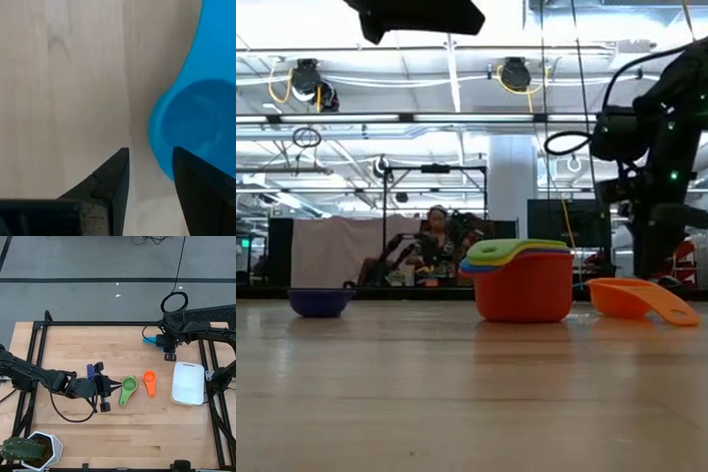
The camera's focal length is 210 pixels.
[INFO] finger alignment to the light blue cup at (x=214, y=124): 45 millimeters right, 3 millimeters up
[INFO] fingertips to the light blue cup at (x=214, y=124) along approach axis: 32 millimeters
